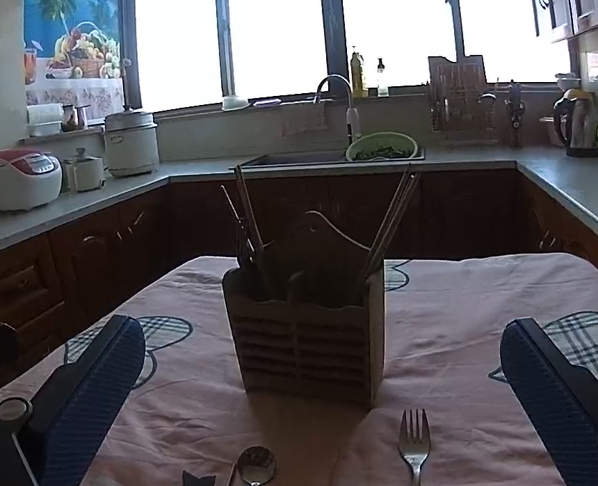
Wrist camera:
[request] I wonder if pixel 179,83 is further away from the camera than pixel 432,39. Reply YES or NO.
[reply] YES
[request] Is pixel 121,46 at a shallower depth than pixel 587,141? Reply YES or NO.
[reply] NO
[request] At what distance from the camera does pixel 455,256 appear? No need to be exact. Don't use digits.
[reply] one hundred thirty-nine centimetres
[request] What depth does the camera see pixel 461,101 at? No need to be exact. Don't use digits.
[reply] one hundred fifty-seven centimetres
